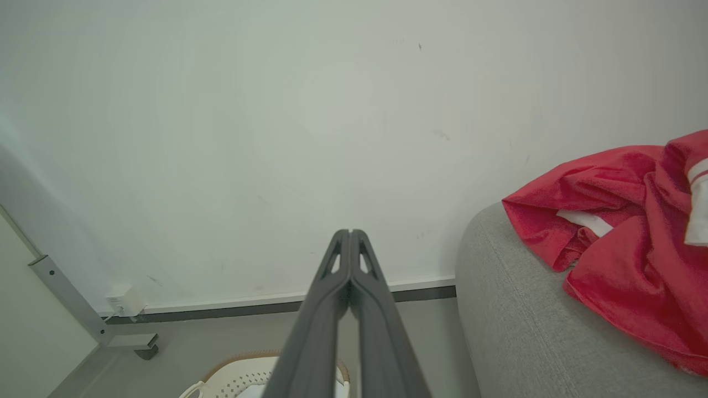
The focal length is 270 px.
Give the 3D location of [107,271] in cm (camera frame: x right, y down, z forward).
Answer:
(-79.7, 16.3, 84.9)

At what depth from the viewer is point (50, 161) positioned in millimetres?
680

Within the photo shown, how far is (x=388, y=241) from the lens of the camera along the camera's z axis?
66.6 cm

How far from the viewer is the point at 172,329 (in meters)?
0.875

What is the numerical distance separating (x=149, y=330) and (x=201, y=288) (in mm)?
274

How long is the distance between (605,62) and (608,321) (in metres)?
0.479

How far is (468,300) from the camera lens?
0.415m

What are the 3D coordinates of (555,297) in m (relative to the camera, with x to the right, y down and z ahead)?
(0.203, 0.076, 0.262)

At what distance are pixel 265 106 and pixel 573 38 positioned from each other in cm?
56.4

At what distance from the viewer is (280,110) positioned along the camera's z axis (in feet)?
1.792

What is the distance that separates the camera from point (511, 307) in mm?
294

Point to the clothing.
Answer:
(619,243)

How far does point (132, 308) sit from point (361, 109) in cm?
95.0

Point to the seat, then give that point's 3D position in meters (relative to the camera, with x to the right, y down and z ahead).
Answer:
[514, 331], at (0.170, 0.116, 0.276)

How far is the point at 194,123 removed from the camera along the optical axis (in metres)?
0.580

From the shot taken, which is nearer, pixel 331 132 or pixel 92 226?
pixel 331 132

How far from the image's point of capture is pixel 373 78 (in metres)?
0.497

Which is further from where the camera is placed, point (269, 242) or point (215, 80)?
point (269, 242)

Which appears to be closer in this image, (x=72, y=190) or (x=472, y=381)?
(x=472, y=381)
